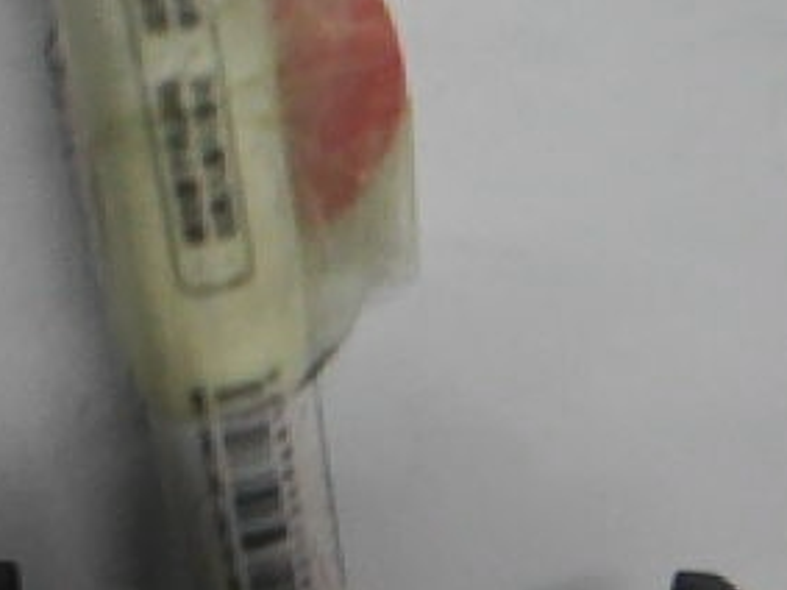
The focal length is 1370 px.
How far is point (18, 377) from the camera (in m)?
0.13
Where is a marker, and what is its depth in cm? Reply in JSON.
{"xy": [162, 12], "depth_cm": 9.2}
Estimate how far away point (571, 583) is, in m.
0.15
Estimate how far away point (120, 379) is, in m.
0.13
